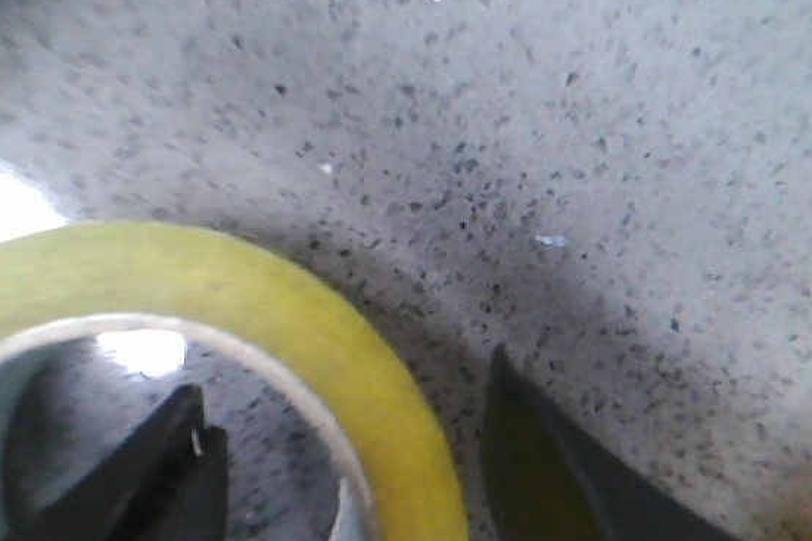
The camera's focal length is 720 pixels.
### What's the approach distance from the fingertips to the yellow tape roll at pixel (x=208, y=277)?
around 0.8 cm

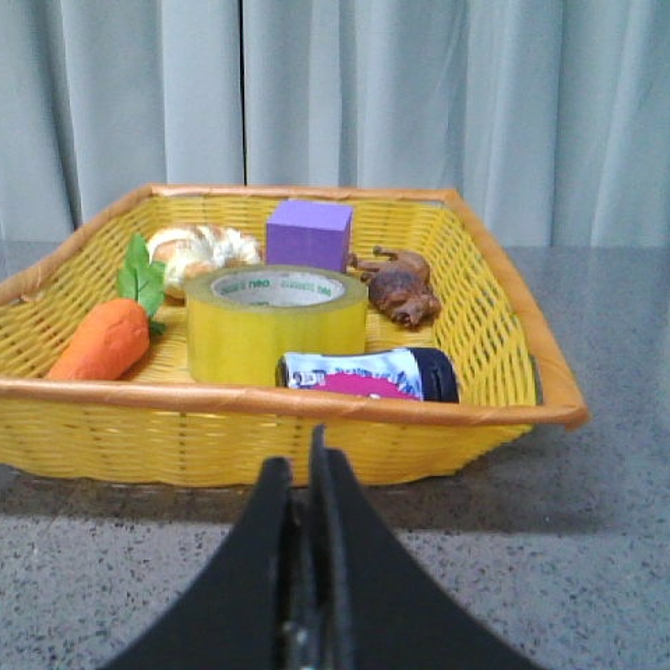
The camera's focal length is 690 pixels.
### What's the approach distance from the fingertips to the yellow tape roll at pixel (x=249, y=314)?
around 24.3 cm

